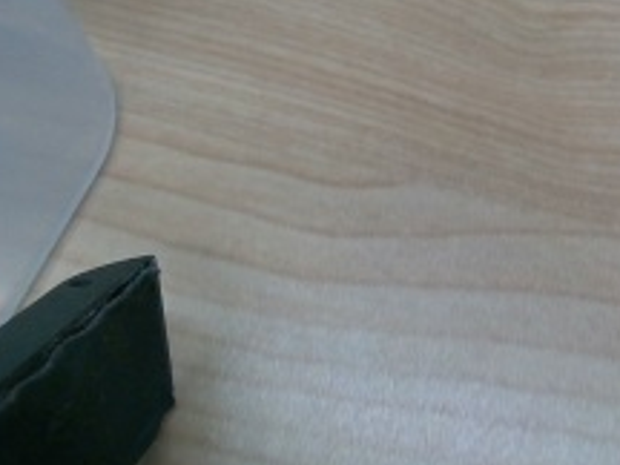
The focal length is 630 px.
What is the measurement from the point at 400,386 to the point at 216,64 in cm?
7.5

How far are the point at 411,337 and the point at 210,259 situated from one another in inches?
1.45

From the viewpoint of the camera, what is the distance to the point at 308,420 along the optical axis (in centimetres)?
9.5

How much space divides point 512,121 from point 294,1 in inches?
2.16

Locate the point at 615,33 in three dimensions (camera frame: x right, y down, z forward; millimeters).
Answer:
(62, -41, 120)

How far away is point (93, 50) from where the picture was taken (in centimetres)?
13.6

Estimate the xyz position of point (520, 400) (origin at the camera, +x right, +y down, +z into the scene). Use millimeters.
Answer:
(32, 26, 91)

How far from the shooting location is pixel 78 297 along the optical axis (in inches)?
2.98

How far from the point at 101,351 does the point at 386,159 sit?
0.061 meters

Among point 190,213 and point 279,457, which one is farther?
point 190,213

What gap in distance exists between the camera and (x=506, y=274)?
0.100m

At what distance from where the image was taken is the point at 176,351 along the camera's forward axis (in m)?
0.104

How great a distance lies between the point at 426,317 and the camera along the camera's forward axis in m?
0.099

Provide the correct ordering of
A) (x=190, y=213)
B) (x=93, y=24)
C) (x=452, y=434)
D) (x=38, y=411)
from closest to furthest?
(x=38, y=411) < (x=452, y=434) < (x=190, y=213) < (x=93, y=24)

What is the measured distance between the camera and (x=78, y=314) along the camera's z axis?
72 millimetres

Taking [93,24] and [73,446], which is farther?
[93,24]

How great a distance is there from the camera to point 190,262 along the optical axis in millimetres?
111

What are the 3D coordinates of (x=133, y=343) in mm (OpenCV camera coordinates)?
(-21, 13, 79)

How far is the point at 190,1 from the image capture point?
0.461 feet

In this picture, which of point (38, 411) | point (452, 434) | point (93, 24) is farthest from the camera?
point (93, 24)

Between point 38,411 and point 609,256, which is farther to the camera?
point 609,256
